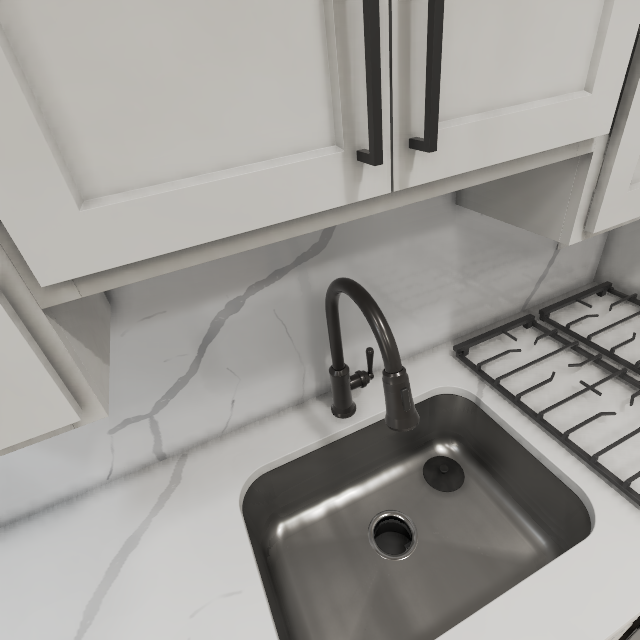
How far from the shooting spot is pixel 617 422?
2.712 ft

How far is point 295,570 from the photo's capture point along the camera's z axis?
86.7 cm

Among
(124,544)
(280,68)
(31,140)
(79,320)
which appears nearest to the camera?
(31,140)

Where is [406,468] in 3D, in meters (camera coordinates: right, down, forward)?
(0.231, 0.396, 1.036)

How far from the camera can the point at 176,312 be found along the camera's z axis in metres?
0.728

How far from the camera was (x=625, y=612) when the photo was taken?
1.857ft

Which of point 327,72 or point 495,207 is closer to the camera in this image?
point 327,72

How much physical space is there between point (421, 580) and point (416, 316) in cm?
59.0

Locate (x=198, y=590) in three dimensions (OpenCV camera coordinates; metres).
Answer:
(-0.205, 0.457, 0.656)

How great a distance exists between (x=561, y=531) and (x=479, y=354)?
0.428 m

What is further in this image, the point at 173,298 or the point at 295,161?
the point at 173,298

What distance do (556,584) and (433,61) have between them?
0.741m

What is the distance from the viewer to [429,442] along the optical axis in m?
1.067

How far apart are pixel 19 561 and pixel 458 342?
1099 mm

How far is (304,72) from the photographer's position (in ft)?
1.157

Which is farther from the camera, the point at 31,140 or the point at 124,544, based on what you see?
the point at 124,544

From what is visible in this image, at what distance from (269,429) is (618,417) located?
76.9 centimetres

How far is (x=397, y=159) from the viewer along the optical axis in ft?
1.390

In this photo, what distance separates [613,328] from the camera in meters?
1.071

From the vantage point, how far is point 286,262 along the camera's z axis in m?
0.772

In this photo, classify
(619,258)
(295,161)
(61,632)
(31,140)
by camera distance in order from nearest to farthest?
(31,140) < (295,161) < (61,632) < (619,258)

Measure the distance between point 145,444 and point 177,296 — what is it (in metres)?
0.360

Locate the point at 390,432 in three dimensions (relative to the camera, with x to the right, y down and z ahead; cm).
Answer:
(17.8, 28.4, 98.1)
